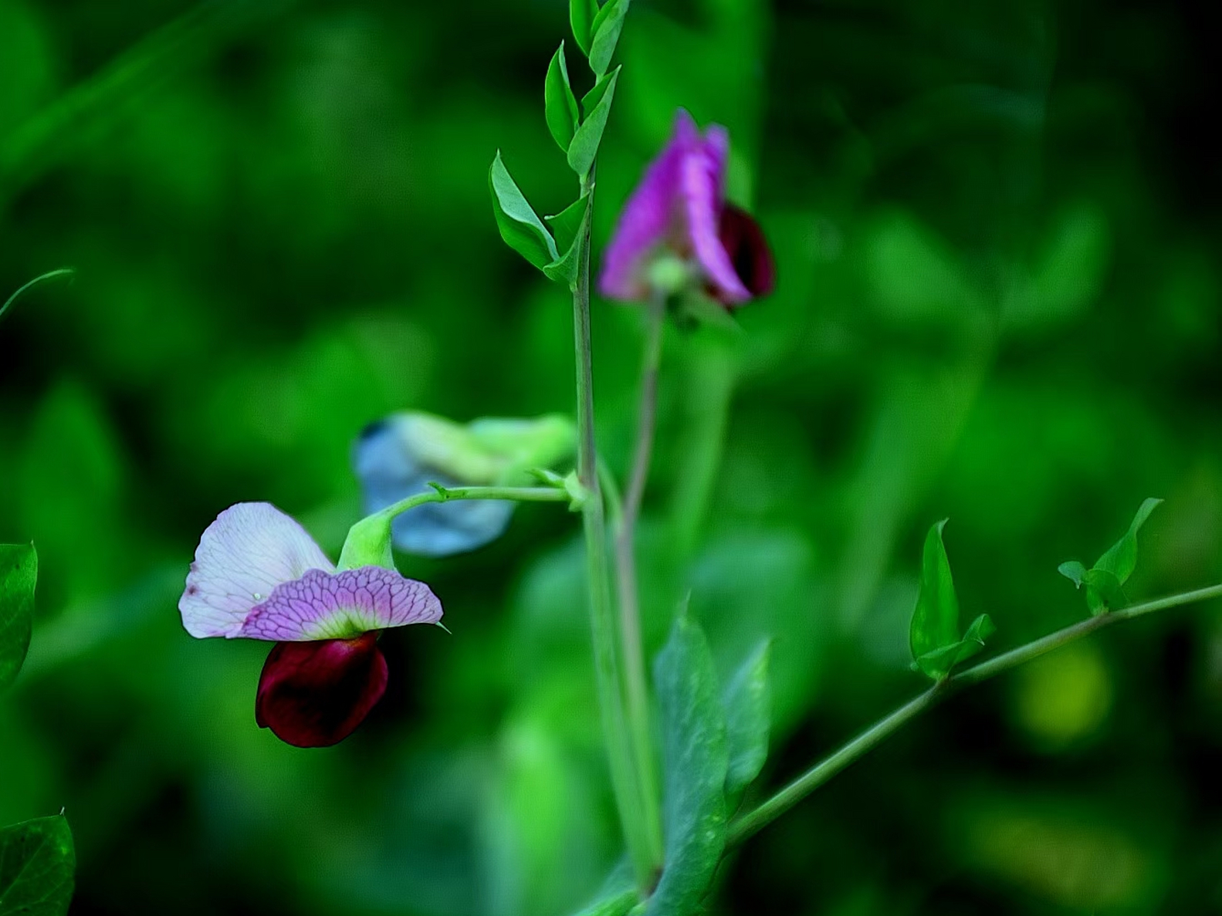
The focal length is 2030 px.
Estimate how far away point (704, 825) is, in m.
0.23
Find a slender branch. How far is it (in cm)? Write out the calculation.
Location: (628, 559)
Edge pixels: (655, 292), (655, 847)
Size in pixels = 847 − 292 = 555 px
Actual size ≈ 7.2 cm
Depth = focal length × actual size / size in pixels = 2030 × 7.2 / 555 = 26.3 cm
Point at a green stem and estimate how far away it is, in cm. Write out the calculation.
Location: (603, 588)
Edge pixels: (591, 167), (644, 890)
Size in pixels = √((644 − 591)² + (890 − 167)²) = 725 px
Actual size ≈ 8.7 cm
Depth = focal length × actual size / size in pixels = 2030 × 8.7 / 725 = 24.4 cm
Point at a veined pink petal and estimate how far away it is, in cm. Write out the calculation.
Location: (342, 606)
Edge pixels: (244, 621), (434, 594)
Size in pixels = √((434 − 244)² + (621 − 594)²) = 192 px
Actual size ≈ 2.2 cm
Depth = focal length × actual size / size in pixels = 2030 × 2.2 / 192 = 23.3 cm
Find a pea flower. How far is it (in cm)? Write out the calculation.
Location: (299, 621)
Edge pixels: (210, 526), (376, 701)
Size in pixels = √((376 − 210)² + (701 − 526)²) = 241 px
Actual size ≈ 2.8 cm
Depth = focal length × actual size / size in pixels = 2030 × 2.8 / 241 = 23.6 cm
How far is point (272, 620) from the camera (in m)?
0.23
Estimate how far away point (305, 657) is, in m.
0.23
